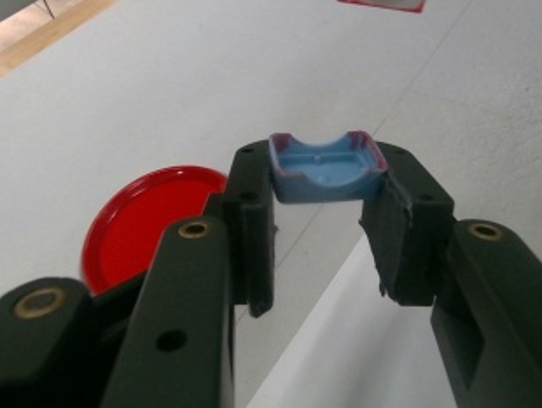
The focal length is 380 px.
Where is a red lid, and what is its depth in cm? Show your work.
Pixel: (166, 196)
Edges: (86, 276), (196, 166)
Span in the image = √((196 - 86)² + (276 - 166)²) = 156 px
Physical span ≈ 6.9 cm
Depth = focal length × physical span / span in the image = 380 × 6.9 / 156 = 16.8 cm
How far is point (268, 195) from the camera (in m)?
0.087
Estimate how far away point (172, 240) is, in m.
0.073
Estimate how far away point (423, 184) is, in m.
0.086
